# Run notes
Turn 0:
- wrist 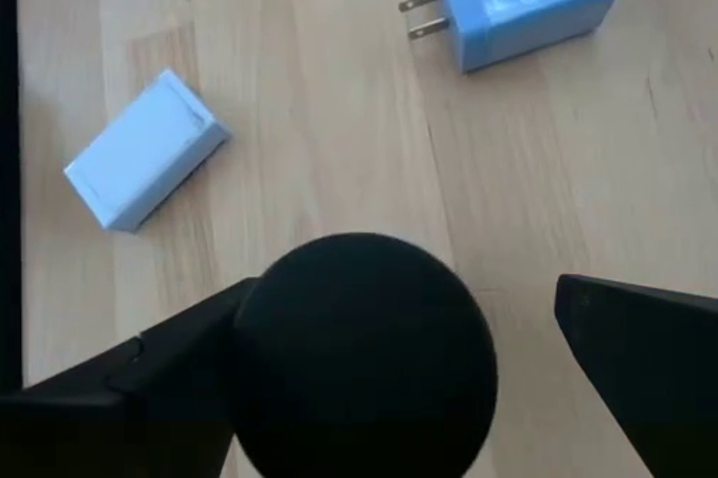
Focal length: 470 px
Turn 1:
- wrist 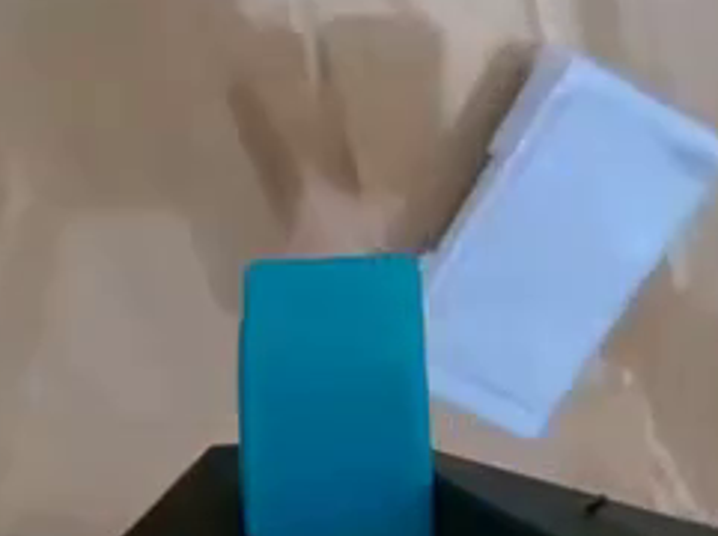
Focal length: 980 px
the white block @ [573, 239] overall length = 63 millimeters
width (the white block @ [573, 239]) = 35 millimeters
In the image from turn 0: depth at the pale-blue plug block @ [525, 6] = 157 millimeters
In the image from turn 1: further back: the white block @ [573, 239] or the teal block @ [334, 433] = The white block
